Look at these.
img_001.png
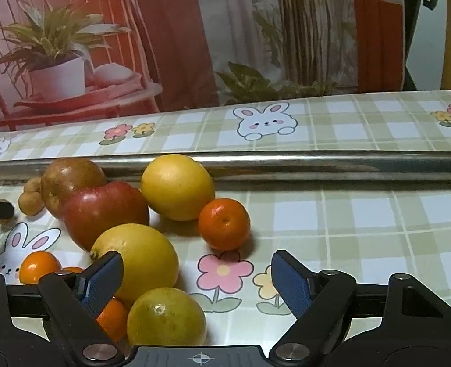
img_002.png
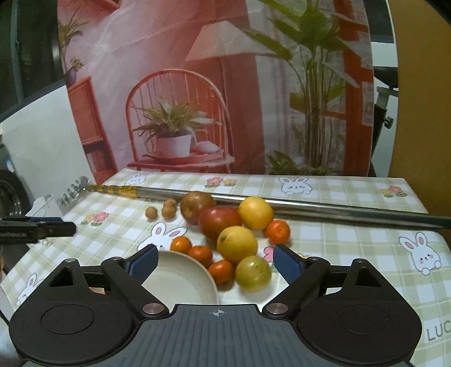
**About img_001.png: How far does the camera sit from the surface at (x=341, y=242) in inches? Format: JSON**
{"estimate_in": 9.3}

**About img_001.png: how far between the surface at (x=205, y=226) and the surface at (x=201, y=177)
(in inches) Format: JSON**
{"estimate_in": 1.7}

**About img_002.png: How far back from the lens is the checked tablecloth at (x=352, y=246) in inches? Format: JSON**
{"estimate_in": 11.2}

